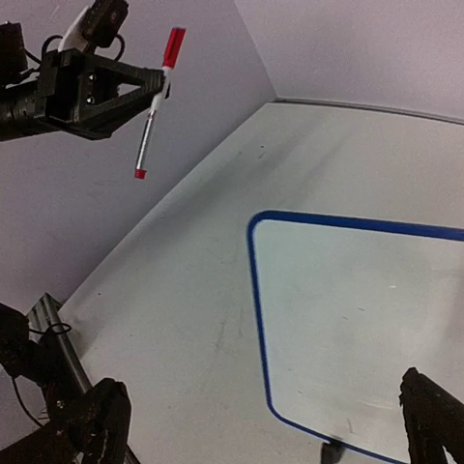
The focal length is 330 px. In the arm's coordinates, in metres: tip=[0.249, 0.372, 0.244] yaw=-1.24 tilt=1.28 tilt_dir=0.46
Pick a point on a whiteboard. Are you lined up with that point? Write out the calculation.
Whiteboard: pixel (363, 300)
Spot straight below the gripper: (364, 459)
Gap right in the image ~ 0.032 m
Gap up in the image ~ 0.081 m
Image right, in the arm's axes = (cos(yaw), sin(yaw)) = (cos(-1.24), sin(-1.24)) = (0.325, -0.946)
Image up, in the arm's axes = (-sin(yaw), cos(yaw)) = (0.946, 0.325)
Move = gap right * image right + gap up * image up = 0.032 * (0.325, -0.946) + 0.081 * (0.946, 0.325) = (0.087, -0.004) m
Target = tip + move = (0.249, 0.372) + (0.087, -0.004) = (0.336, 0.368) m
Distance to move = sqrt(0.087**2 + (-0.004)**2) = 0.087 m
Lined up (within 0.02 m)? 0.087 >= 0.02, so no
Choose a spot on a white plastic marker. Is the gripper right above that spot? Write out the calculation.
White plastic marker: pixel (177, 34)
Spot straight below the gripper: (364, 459)
Gap right in the image ~ -0.049 m
Gap up in the image ~ 0.263 m
Image right, in the arm's axes = (cos(yaw), sin(yaw)) = (cos(-1.24), sin(-1.24)) = (0.325, -0.946)
Image up, in the arm's axes = (-sin(yaw), cos(yaw)) = (0.946, 0.325)
Move = gap right * image right + gap up * image up = -0.049 * (0.325, -0.946) + 0.263 * (0.946, 0.325) = (0.233, 0.132) m
Target = tip + move = (0.249, 0.372) + (0.233, 0.132) = (0.482, 0.504) m
Distance to move = sqrt(0.233**2 + 0.132**2) = 0.268 m
Lined up (within 0.02 m)? 0.268 >= 0.02, so no
